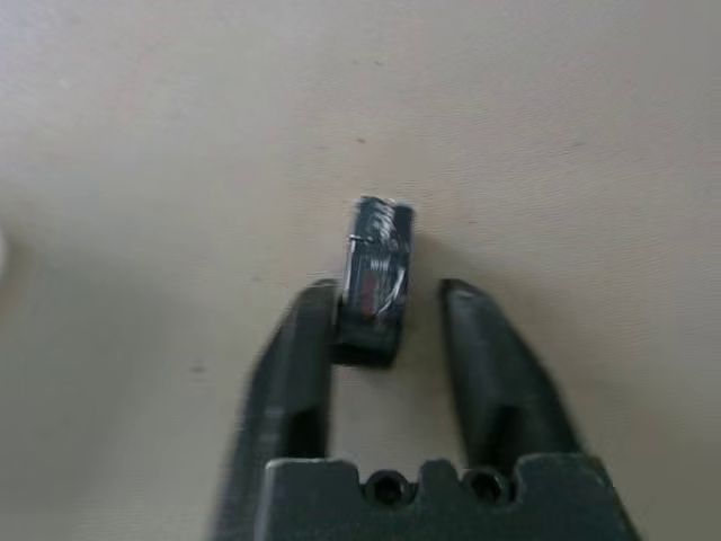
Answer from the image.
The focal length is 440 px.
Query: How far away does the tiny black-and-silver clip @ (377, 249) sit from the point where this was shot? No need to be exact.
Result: It's 11 centimeters away.
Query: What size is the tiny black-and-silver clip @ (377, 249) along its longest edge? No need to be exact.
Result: Probably 4 centimeters.
